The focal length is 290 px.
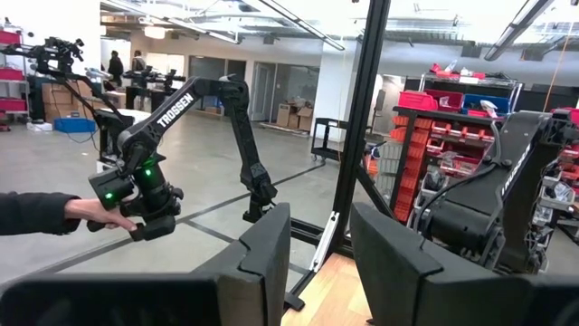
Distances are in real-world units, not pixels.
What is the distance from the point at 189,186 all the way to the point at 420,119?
102.08 inches

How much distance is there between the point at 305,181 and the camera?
411.1 cm

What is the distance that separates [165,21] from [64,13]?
59.58 inches

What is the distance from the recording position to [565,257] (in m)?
2.815

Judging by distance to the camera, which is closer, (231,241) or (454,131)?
(454,131)

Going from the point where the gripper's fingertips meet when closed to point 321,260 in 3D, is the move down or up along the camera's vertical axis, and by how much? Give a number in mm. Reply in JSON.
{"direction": "down", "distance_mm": 202}

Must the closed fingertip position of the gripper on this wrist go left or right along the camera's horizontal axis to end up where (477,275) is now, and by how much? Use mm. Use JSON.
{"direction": "right", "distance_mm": 25}

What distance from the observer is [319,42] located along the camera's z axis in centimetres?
554.2

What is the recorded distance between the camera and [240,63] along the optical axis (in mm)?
5732

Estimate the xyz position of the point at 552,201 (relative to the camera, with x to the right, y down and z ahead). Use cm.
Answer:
(158.5, 22.5, 175.3)

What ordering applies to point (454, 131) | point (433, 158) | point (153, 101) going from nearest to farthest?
1. point (454, 131)
2. point (433, 158)
3. point (153, 101)

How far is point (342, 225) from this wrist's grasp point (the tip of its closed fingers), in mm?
643

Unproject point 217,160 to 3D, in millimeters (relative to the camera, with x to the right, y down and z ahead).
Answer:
(-1169, -57, 4679)

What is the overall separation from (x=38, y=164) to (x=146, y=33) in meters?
3.198

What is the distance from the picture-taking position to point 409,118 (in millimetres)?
2464

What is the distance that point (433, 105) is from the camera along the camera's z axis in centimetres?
239.3

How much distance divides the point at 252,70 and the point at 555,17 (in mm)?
4664

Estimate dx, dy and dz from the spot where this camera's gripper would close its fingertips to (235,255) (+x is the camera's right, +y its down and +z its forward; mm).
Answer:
(-23, 2, -44)

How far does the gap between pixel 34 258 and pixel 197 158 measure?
2.927 m

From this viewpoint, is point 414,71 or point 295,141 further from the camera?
point 295,141

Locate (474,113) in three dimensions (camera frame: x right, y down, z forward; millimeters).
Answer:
(1272, -350, 2006)

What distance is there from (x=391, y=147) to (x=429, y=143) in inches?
18.04

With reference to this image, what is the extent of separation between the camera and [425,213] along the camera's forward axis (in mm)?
388

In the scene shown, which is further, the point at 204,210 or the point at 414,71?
the point at 414,71

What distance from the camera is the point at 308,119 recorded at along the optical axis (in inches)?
233.12

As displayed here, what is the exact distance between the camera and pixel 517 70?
4.298 metres

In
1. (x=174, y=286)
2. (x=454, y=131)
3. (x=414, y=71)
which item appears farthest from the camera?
(x=414, y=71)
